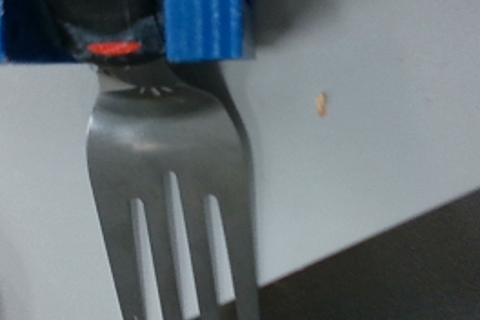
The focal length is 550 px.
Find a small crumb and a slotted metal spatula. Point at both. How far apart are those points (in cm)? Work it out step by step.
Small crumb: pixel (322, 100), depth ≈ 14.0 cm
Slotted metal spatula: pixel (168, 155), depth ≈ 14.4 cm
Offset across the image ≈ 4.2 cm
Depth offset = 14.4 - 14.0 = 0.4 cm
Distance = √(offset across the image² + depth offset²) = √(4.2² + 0.4²) = 4.2 cm
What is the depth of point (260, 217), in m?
0.155
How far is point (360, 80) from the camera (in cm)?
13.7
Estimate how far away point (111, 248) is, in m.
0.159
